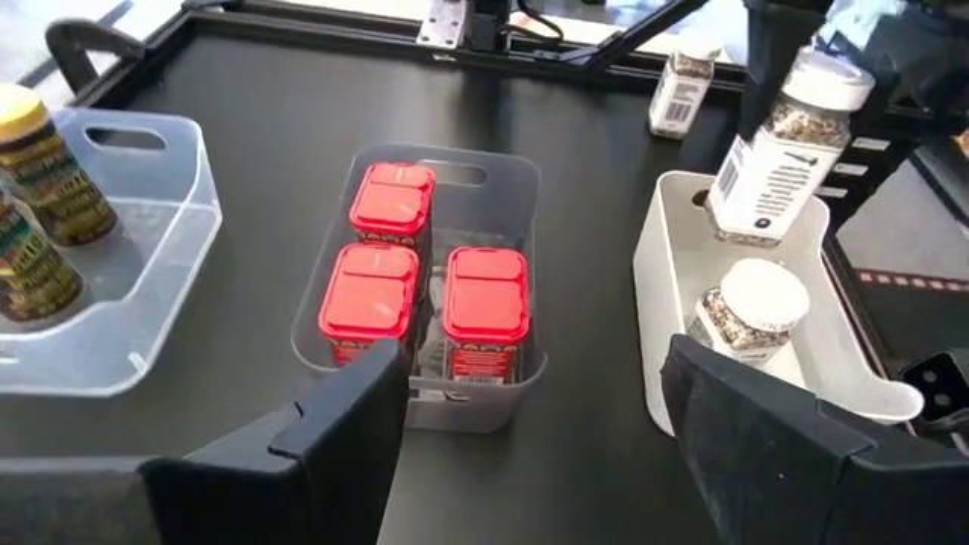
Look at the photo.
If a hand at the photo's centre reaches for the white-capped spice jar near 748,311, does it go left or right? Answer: right
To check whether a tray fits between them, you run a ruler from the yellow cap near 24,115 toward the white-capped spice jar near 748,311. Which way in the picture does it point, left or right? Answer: right
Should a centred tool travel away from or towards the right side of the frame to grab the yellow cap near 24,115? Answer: away from
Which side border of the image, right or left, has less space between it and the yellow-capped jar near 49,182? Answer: left
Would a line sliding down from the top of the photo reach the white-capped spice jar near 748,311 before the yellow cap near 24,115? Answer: no
